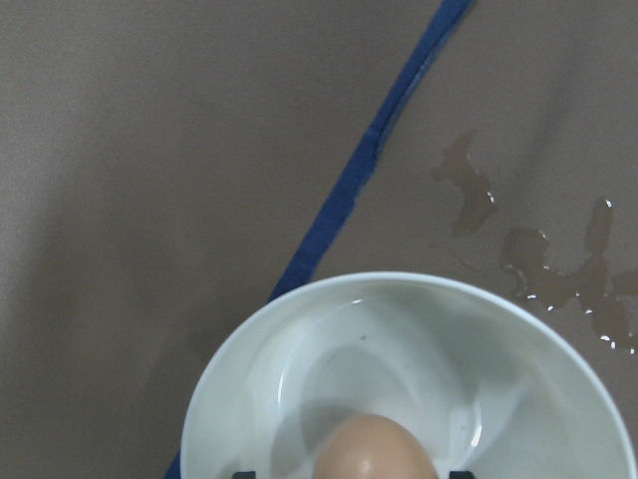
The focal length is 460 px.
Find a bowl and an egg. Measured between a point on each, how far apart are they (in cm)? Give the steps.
Bowl: at (300, 330), depth: about 16.6 cm
Egg: at (378, 450), depth: about 15.6 cm
Difference across the image: about 4.7 cm
Depth difference = 16.6 - 15.6 = 1.0 cm
Total distance = sqrt(difference across the image^2 + depth difference^2) = sqrt(4.7^2 + 1.0^2) = 4.8 cm
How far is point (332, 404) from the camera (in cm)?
16.9
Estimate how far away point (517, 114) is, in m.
0.151
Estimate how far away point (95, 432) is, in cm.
19.4
